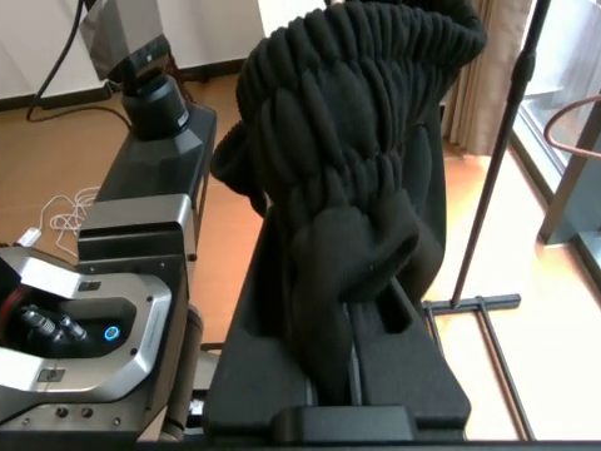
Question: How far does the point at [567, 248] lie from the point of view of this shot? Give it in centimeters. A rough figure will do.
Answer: 144 centimeters from the camera.

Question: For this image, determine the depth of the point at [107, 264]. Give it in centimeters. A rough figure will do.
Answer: Maybe 49 centimeters.

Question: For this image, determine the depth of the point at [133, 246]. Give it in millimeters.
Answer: Around 498 millimeters.

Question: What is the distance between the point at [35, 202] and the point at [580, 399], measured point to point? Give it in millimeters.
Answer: Best guess: 2502 millimeters.

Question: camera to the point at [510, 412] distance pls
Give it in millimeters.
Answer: 1120 millimeters.

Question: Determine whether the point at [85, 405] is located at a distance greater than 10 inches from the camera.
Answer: Yep

